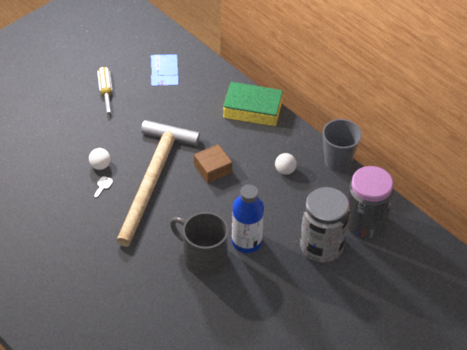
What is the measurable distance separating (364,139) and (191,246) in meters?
0.939

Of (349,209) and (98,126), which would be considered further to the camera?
(98,126)

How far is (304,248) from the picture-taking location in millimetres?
2000

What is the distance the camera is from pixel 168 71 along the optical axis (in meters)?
2.302

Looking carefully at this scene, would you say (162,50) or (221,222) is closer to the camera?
(221,222)

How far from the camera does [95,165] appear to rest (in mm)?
2110

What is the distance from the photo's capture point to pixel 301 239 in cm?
200.1

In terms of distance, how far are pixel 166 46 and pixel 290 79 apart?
0.584 meters

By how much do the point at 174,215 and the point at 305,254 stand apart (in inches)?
9.94

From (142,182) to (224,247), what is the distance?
0.234 metres

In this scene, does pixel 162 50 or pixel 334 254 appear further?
pixel 162 50

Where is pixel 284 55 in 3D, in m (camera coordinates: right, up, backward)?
(0.128, 0.298, -2.822)

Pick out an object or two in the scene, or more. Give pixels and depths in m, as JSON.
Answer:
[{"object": "bottle", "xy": [247, 220], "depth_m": 1.944}, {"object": "hammer", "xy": [153, 172], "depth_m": 2.100}]

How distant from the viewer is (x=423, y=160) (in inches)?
103.16

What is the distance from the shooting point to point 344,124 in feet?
6.966

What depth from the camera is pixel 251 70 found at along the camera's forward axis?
297.9 cm

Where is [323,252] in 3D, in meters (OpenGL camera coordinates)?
(0.158, -0.136, -1.979)

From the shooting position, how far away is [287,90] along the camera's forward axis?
289.7 centimetres
